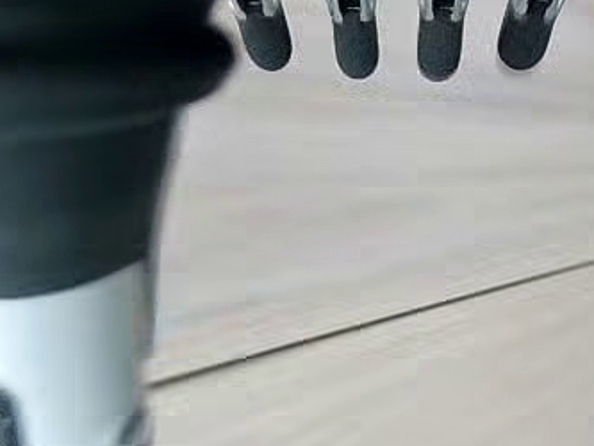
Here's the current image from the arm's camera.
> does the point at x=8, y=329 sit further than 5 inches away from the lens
No.
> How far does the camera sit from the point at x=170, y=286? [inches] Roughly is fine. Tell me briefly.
Approximately 12 inches.
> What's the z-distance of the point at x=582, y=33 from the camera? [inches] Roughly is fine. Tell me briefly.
Around 15 inches.
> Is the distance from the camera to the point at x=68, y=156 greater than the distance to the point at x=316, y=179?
No.
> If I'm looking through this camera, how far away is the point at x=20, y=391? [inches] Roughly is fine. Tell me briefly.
The camera is 3 inches from the point at x=20, y=391.
